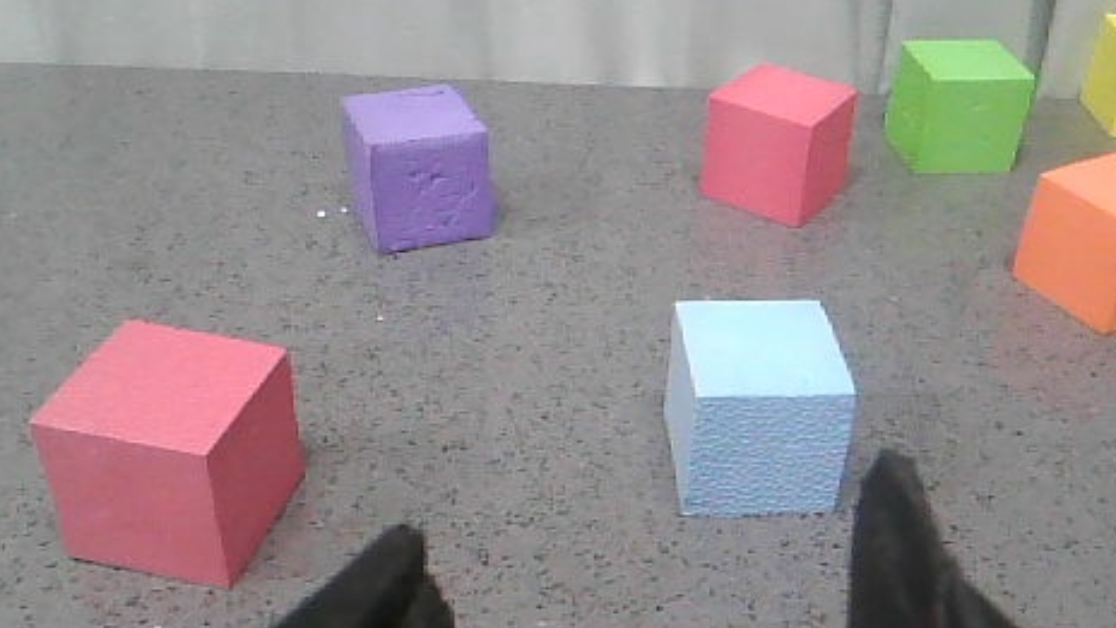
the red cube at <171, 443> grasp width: 9cm
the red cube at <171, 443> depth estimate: 37cm
